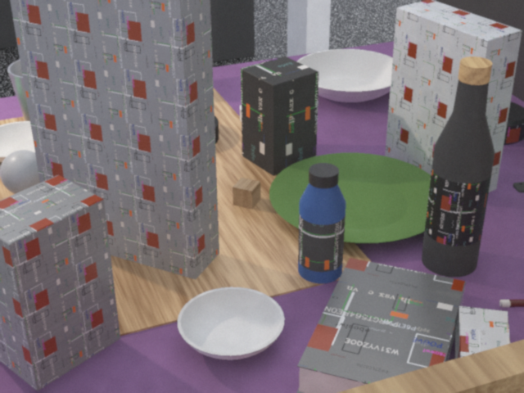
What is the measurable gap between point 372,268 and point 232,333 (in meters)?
0.159

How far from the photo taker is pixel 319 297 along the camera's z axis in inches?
33.32

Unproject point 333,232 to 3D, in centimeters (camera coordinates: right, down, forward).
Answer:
(7.3, 3.7, 83.3)

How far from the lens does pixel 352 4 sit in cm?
385.7

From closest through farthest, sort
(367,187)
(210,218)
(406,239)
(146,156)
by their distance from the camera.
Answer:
(146,156) → (210,218) → (406,239) → (367,187)

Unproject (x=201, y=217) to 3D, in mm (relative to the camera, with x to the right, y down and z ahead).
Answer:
(-62, 22, 850)

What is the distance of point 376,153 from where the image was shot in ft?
3.674

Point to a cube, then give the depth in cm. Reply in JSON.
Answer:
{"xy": [246, 193], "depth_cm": 98.3}

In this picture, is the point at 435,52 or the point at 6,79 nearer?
the point at 435,52

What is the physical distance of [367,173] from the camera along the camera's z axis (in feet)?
3.454

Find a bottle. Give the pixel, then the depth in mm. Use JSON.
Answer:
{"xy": [460, 177], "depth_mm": 814}

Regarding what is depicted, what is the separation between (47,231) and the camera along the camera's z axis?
67.3 cm

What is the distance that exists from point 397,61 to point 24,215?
53.7 centimetres

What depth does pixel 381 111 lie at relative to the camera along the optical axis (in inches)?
48.65

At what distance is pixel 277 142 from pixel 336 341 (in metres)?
0.365

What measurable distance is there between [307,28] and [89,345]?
1636 millimetres

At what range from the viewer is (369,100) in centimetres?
127.2

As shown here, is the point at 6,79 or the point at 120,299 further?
the point at 6,79

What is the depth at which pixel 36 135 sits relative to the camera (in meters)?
0.871
